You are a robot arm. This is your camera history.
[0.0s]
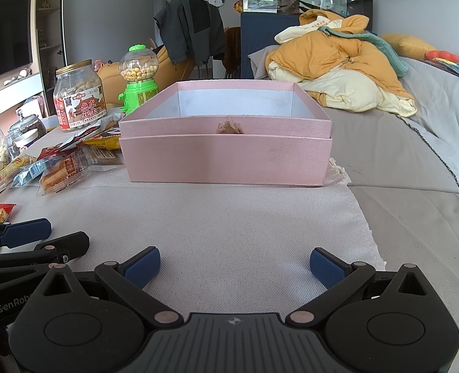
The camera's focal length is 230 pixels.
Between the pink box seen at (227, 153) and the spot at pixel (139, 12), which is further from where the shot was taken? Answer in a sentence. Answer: I'd go with the spot at pixel (139, 12).
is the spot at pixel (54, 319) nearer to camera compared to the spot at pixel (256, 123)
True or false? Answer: True.
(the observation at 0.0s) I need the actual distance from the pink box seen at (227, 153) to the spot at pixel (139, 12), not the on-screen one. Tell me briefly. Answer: Around 503.1 centimetres.
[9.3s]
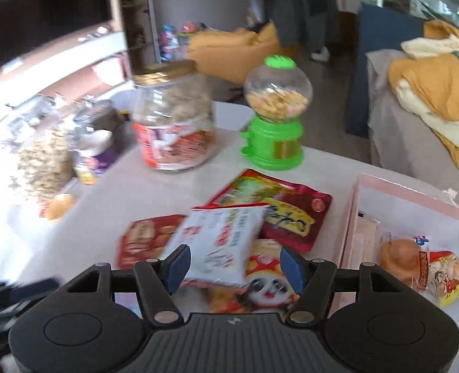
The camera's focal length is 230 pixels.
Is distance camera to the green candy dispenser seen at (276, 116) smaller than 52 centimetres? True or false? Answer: True.
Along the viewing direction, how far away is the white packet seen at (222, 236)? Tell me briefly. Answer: 19.1 centimetres from the camera.
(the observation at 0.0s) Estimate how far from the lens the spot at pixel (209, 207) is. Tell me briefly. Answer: Estimated at 19.6 centimetres.
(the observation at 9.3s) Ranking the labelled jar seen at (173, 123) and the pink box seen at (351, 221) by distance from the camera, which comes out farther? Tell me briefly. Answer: The labelled jar, I'd say.
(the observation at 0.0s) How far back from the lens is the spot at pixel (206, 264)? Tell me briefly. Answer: Maybe 14.8 centimetres.
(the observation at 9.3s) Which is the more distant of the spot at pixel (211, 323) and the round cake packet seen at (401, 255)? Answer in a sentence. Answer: The round cake packet seen at (401, 255) is further.
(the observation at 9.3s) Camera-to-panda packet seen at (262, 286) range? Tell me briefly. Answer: 16.3 centimetres.
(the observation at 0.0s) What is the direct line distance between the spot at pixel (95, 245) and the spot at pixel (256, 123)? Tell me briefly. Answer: ~16.7 centimetres
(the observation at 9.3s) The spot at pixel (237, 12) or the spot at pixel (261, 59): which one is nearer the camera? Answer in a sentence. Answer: Pretty sure it's the spot at pixel (261, 59).
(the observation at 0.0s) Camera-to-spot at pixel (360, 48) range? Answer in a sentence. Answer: I'd estimate 82.1 centimetres.
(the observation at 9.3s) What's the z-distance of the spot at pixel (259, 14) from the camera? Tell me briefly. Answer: Estimated at 362.6 centimetres.
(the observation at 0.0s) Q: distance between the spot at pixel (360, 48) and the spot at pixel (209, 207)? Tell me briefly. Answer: 112.2 centimetres
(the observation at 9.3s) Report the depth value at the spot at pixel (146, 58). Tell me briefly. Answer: Roughly 214.0 centimetres from the viewpoint.
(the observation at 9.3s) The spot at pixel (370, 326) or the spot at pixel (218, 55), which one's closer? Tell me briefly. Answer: The spot at pixel (370, 326).
